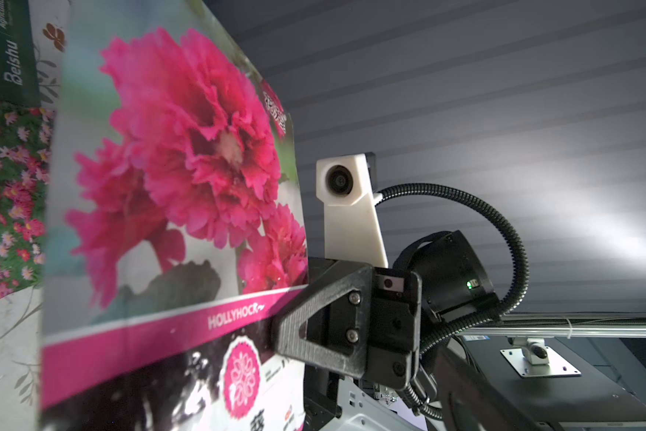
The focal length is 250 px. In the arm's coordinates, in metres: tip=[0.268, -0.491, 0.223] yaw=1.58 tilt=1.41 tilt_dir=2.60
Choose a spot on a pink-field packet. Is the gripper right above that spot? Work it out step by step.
Pink-field packet: pixel (177, 245)
Spot straight below the gripper: (261, 363)
Offset right in the picture ≈ -0.052 m
Offset up in the picture ≈ 0.025 m
Picture right, in the arm's axes = (cos(yaw), sin(yaw)) = (cos(1.58), sin(1.58)) = (-0.009, 1.000)
Picture up, in the arm's axes = (-sin(yaw), cos(yaw)) = (-1.000, -0.009)
Move = offset right · picture right + offset up · picture up = -0.052 · (-0.009, 1.000) + 0.025 · (-1.000, -0.009) = (-0.025, -0.052) m
New position = tip + move = (0.268, -0.491) + (-0.025, -0.052) = (0.243, -0.543) m
Length of the move = √((-0.025)² + (-0.052)²) = 0.058 m
Lined up (within 0.02 m)? 0.058 ≥ 0.02, so no
